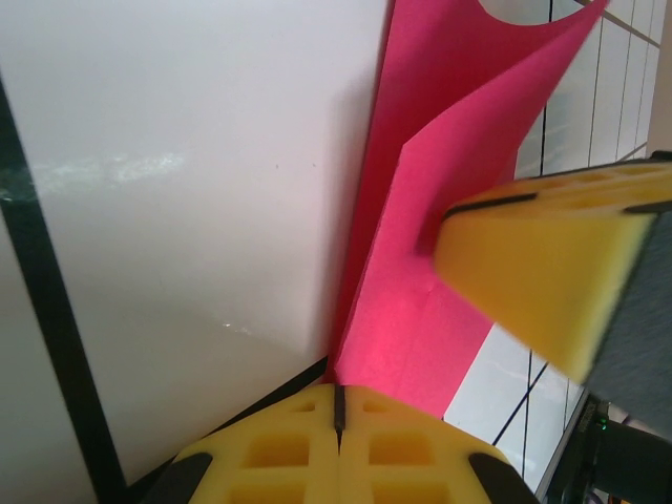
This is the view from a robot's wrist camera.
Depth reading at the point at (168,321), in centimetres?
6.4 cm

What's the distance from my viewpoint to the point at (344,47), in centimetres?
8.4 cm

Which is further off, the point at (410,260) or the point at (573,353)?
The point at (410,260)

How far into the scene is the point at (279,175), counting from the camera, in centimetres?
7.7 cm

